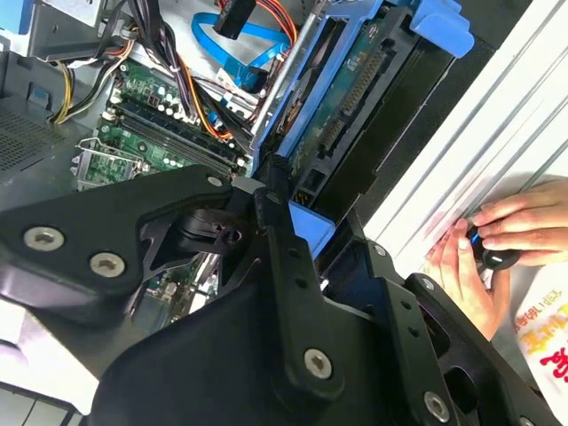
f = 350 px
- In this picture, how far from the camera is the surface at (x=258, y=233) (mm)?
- 100 millimeters
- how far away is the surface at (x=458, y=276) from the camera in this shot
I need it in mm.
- 436 millimeters
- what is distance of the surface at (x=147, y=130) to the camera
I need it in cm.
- 37.9 centimeters
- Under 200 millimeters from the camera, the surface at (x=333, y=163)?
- yep
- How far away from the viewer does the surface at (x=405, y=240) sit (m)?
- 0.473 meters
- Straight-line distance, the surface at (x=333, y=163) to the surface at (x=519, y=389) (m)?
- 0.081 meters
